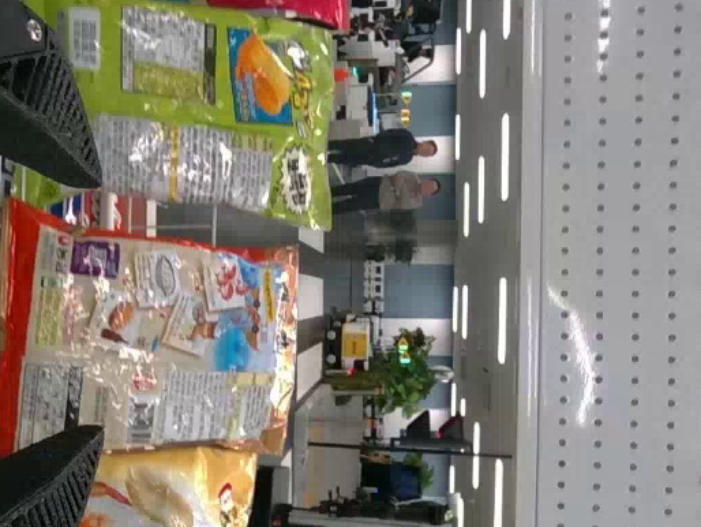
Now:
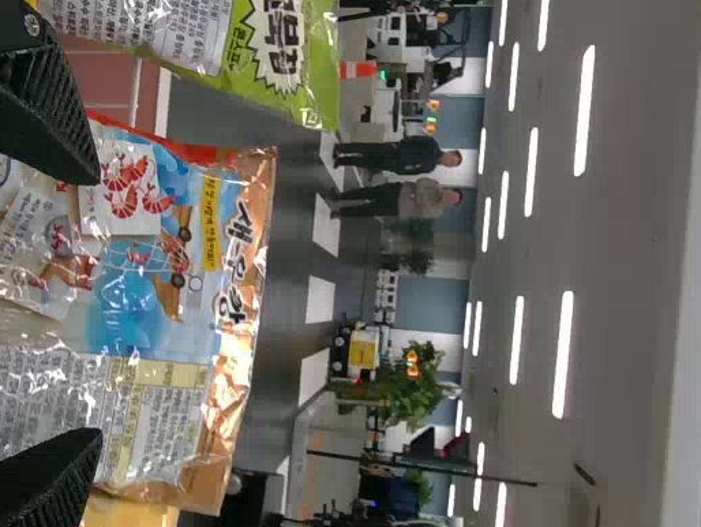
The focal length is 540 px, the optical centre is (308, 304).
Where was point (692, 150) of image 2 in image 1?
[520, 241]
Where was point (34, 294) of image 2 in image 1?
[189, 343]
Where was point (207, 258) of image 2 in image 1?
[269, 314]
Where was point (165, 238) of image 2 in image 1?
[248, 307]
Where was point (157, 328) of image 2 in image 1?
[247, 355]
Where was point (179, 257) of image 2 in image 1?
[255, 316]
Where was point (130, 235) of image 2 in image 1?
[231, 308]
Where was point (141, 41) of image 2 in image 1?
[226, 202]
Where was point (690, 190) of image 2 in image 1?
[521, 262]
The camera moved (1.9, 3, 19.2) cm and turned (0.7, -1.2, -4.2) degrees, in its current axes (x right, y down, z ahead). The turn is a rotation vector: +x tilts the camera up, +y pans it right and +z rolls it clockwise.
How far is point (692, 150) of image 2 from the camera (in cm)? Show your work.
Same point in image 1: (520, 241)
Lens distortion: small
With the camera's turn undone = (520, 241) rotated by (-0.7, 1.2, 4.2) degrees = (537, 263)
Disparity in x = 537 - 692 = -155 px
Pixels from centre = 537 - 308 = 229 px
Depth = (focal length × move right - pixels from centre × move ahead) / disparity = (540 × 1.9 - 229 × 19.2) / (-155) = (1026 - 4396.8) / (-155) = -3370.8 / (-155) = 21.7 cm
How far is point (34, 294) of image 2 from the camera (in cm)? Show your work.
Same point in image 1: (189, 343)
Lens distortion: small
With the camera's turn undone = (189, 343) rotated by (-0.7, 1.2, 4.2) degrees = (198, 341)
Disparity in x = 198 - 34 = 164 px
Pixels from centre = 198 - 308 = -110 px
Depth = (focal length × move right - pixels from centre × move ahead) / disparity = (540 × 1.9 - (-110) × 19.2) / 164 = (1026 - (-2112)) / 164 = 3138 / 164 = 19.1 cm
